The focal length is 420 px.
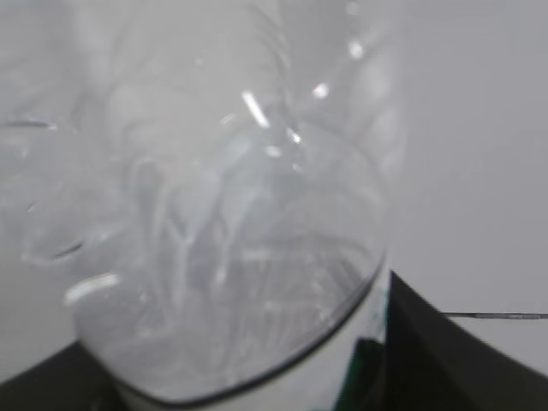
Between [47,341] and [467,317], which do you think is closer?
[47,341]

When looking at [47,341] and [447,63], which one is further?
[447,63]

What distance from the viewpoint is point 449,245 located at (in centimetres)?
31.5

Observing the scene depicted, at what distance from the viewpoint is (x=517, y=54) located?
31.5 cm

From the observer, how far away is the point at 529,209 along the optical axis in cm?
30.7

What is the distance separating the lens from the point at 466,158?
32.0 cm

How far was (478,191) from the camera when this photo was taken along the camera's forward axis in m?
0.317

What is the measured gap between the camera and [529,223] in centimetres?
30.6

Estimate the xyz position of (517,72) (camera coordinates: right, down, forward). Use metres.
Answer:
(0.179, -0.087, 0.315)

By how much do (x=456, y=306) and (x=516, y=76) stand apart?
6.90 inches

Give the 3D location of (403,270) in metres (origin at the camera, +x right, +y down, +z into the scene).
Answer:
(0.096, 0.060, 0.316)

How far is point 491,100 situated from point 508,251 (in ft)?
0.373

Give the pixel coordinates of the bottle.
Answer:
[215,215]

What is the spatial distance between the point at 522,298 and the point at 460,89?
16.0cm

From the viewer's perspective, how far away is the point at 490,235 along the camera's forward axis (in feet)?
1.022

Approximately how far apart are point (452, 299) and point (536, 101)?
0.158m

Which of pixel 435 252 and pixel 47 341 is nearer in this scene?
pixel 47 341

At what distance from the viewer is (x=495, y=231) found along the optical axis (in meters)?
0.311
